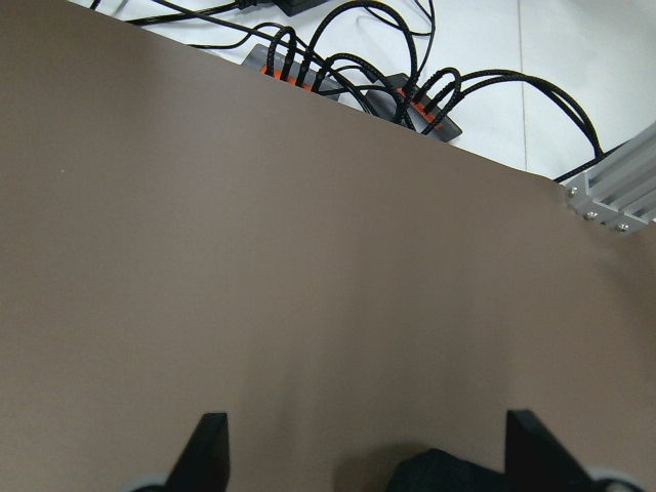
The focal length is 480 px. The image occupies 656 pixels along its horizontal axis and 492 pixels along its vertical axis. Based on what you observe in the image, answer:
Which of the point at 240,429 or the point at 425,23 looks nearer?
the point at 240,429

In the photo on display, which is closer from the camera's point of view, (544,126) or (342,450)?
(342,450)

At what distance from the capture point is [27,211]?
0.904 feet

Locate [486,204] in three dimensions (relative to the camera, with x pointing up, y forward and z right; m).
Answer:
(0.037, 0.397, 0.131)

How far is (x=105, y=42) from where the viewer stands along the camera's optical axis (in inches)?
13.57

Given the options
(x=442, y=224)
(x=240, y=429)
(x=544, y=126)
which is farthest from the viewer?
(x=544, y=126)

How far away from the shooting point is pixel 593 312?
38.1cm

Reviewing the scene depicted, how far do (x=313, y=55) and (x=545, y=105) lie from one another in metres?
0.359

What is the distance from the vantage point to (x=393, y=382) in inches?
11.70

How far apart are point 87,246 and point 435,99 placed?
14.01 inches

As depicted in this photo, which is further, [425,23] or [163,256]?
[425,23]

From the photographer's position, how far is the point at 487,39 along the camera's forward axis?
25.28 inches

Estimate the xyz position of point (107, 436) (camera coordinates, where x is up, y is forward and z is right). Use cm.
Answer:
(-9.2, 23.4, -10.9)

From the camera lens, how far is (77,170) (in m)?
0.297

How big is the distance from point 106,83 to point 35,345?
18.6 centimetres

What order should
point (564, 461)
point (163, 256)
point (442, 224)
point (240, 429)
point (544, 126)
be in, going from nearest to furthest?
point (564, 461) → point (240, 429) → point (163, 256) → point (442, 224) → point (544, 126)

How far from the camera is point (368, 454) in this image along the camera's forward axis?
0.270 metres

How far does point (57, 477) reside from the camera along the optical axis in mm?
219

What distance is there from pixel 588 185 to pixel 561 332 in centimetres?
13.6

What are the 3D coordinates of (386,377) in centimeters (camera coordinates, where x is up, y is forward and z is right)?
(-8.1, 29.8, 3.6)

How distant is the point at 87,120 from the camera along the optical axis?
12.37 inches

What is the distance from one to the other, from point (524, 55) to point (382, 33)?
21.9 cm

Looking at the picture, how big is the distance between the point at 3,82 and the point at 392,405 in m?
0.321
